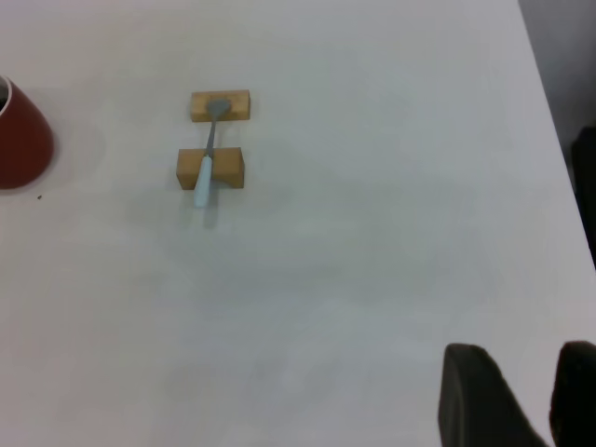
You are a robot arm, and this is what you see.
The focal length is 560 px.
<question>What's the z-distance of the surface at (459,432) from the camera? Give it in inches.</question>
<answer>3.4 inches, roughly.</answer>
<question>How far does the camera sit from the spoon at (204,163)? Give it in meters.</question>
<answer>Roughly 0.524 meters from the viewpoint.</answer>
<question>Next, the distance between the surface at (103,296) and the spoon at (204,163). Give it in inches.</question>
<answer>Close to 5.9 inches.</answer>
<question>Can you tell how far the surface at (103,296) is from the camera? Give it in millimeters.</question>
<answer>It's about 506 millimeters away.</answer>
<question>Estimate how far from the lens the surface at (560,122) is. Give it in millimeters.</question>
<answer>About 1002 millimeters from the camera.</answer>
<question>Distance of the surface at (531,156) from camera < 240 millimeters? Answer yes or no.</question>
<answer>No</answer>
